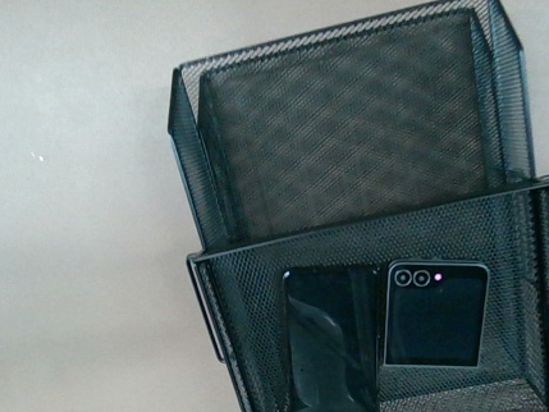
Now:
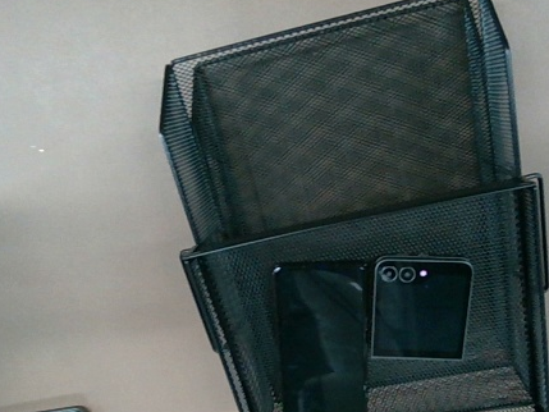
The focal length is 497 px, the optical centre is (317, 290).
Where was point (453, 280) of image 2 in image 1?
[469, 284]
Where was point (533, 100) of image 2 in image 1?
[538, 109]
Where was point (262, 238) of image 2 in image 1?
[274, 240]
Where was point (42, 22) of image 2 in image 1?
[47, 29]
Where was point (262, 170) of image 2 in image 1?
[268, 179]
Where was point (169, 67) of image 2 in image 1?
[177, 70]
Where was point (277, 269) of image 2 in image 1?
[286, 274]
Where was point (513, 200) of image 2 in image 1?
[528, 201]
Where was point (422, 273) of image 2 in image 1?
[437, 276]
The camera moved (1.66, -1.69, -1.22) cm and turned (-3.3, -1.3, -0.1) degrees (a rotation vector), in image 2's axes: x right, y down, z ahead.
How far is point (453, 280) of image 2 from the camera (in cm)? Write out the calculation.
In image 1: (469, 284)
Lens distortion: small
Corrected for the turn = (469, 284) rotated by (3.3, 1.3, 0.1) degrees = (482, 255)
Parallax in x = 482 - 453 = 29 px
Pixels from centre = 482 - 317 = 165 px
Depth = (focal length × move right - pixels from centre × move ahead) / parallax = (497 × 1.66 - 165 × (-1.22)) / 29 = (825.02 - (-201.3)) / 29 = 1026.32 / 29 = 35.4 cm
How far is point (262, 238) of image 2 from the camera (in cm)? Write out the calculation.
In image 1: (274, 240)
Lens distortion: small
Corrected for the turn = (274, 240) rotated by (3.3, 1.3, 0.1) degrees = (285, 211)
Parallax in y = 211 - 238 = -27 px
Pixels from centre = 211 - 290 = -79 px
Depth = (focal length × move down - pixels from centre × move ahead) / parallax = (497 × (-1.69) - (-79) × (-1.22)) / (-27) = (-839.93 - 96.38) / (-27) = -936.31 / (-27) = 34.7 cm
